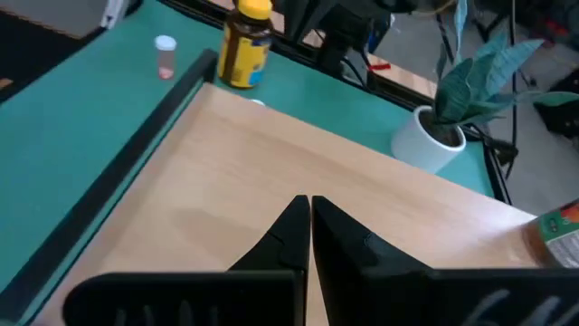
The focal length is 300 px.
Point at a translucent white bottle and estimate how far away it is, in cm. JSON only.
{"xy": [166, 43], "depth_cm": 40.1}
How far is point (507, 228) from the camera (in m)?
0.265
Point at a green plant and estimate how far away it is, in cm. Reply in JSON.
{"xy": [469, 100], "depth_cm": 40.8}
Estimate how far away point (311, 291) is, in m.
0.173
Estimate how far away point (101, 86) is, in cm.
39.4
